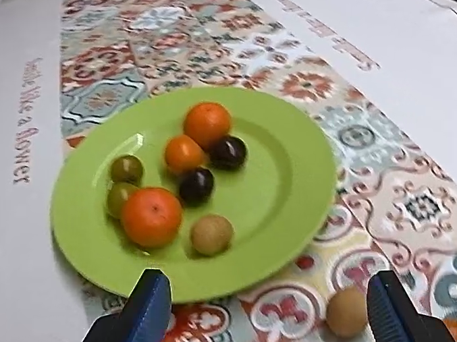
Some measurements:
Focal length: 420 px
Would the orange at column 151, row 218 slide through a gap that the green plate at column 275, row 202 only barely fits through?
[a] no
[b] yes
b
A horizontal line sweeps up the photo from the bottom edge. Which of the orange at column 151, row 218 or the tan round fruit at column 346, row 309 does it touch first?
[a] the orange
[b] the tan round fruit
b
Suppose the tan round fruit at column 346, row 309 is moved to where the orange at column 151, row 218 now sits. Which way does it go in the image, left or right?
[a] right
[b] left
b
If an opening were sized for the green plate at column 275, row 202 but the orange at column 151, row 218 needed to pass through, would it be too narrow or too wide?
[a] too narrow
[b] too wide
b
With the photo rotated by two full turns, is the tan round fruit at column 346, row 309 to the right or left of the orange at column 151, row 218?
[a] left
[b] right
b
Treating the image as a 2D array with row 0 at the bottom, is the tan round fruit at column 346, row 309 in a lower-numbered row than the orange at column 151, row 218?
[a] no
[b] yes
b
